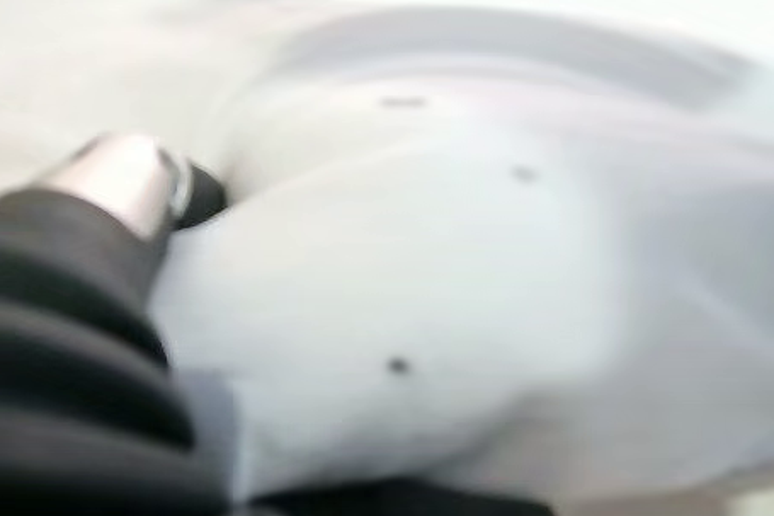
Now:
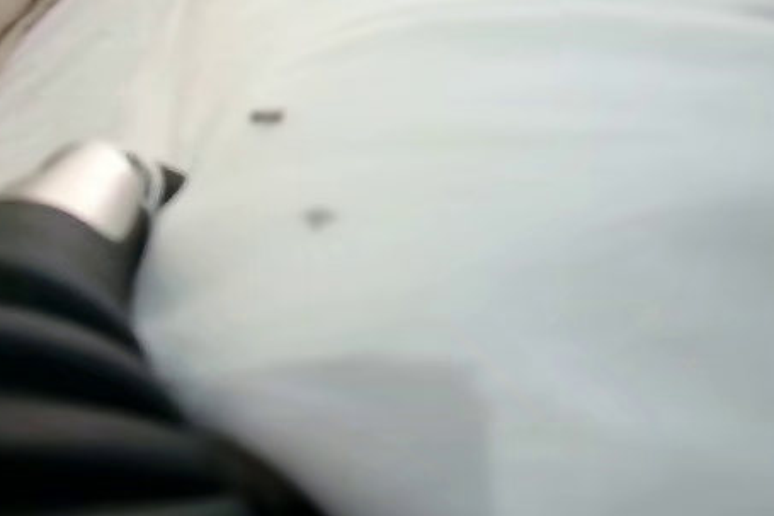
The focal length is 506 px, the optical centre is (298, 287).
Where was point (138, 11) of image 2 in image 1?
out of view
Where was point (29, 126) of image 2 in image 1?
out of view
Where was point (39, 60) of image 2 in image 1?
out of view
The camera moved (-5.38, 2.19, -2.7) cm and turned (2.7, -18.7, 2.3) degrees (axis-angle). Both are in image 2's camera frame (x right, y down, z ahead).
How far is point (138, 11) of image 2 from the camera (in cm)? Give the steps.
Match in image 1: out of view, so can't triangulate
Depth by eye ≈ 66.2 cm
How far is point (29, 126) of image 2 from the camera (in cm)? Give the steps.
Match in image 1: out of view, so can't triangulate
Depth by eye ≈ 54.5 cm
